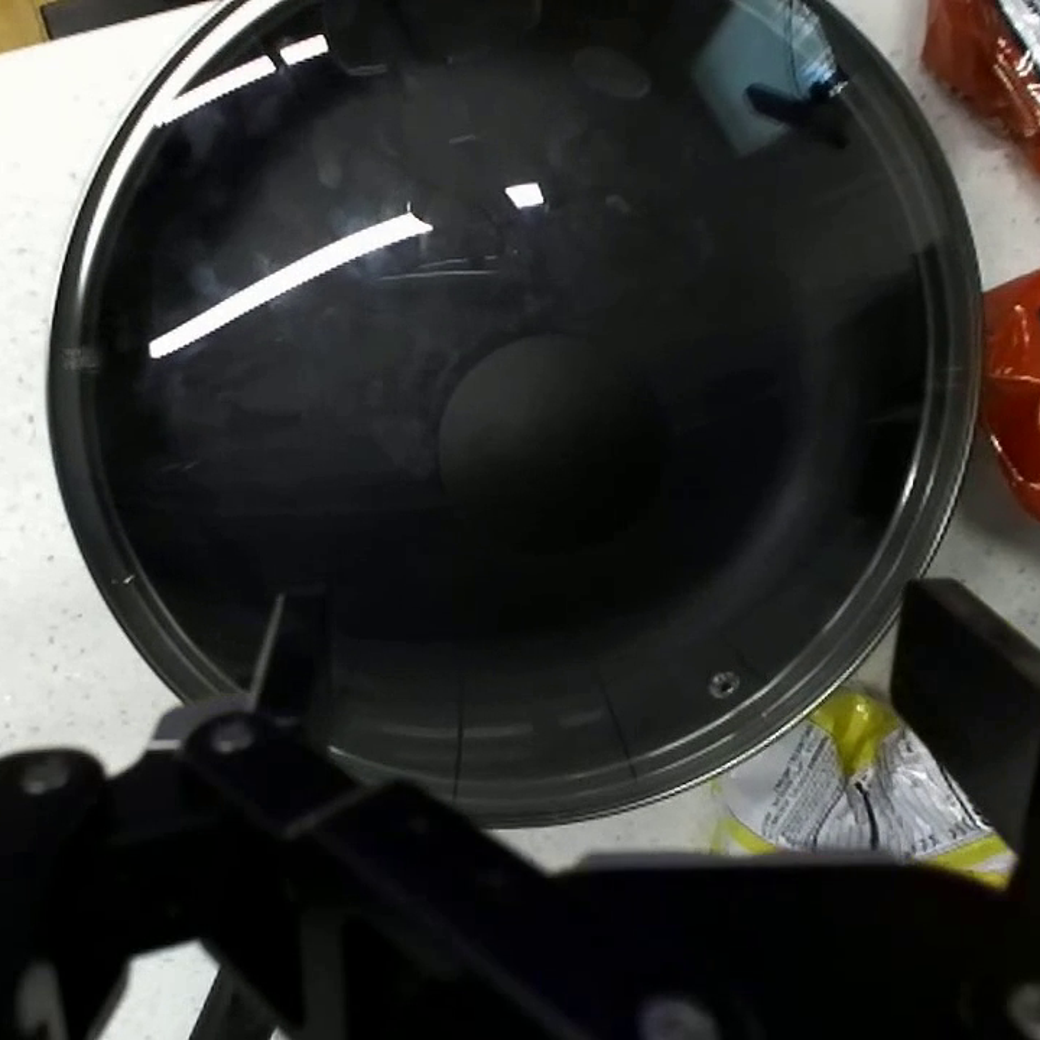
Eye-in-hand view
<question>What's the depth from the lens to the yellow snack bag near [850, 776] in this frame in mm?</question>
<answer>382 millimetres</answer>
